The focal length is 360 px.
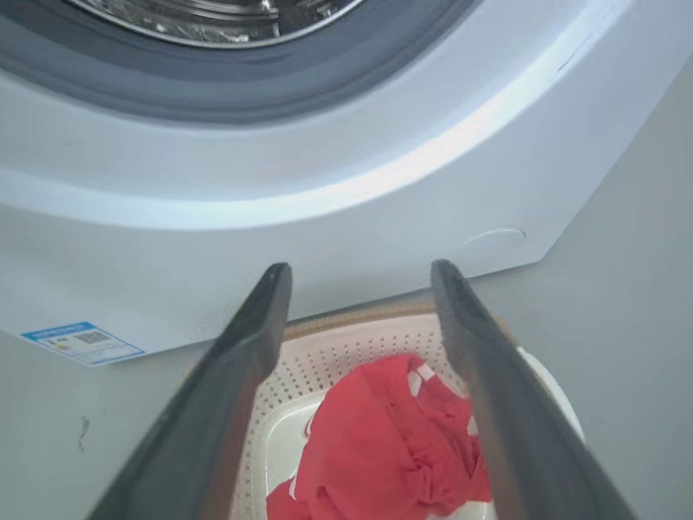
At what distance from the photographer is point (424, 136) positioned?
270 mm

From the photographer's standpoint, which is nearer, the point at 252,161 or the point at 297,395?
the point at 252,161

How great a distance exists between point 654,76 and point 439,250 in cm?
23.2

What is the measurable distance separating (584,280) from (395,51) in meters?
0.450

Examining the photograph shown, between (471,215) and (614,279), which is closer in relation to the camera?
(471,215)

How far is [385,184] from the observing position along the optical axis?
28.7cm

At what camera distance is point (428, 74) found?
0.230 metres

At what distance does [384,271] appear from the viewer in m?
0.400

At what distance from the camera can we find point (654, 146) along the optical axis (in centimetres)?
61.3

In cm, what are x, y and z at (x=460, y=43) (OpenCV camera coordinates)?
(7.2, -13.7, 21.5)

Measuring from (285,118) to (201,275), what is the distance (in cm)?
17.3

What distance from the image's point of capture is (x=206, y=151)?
0.250m

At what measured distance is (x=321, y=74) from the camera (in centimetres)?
21.6

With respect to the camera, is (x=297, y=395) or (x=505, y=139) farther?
(x=297, y=395)

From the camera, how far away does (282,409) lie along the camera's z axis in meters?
0.429

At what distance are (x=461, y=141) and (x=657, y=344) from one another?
1.348 ft

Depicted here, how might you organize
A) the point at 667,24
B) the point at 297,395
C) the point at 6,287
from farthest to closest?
the point at 297,395, the point at 6,287, the point at 667,24

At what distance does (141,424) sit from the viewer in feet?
1.412

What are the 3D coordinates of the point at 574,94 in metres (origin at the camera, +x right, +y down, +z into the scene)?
(0.163, -0.119, 0.237)

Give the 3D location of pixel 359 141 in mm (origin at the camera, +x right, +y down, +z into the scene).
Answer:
(9, -89, 266)

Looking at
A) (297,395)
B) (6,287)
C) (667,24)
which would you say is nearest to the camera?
(667,24)

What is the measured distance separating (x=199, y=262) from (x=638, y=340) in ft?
1.758

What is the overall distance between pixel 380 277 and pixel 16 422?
497mm
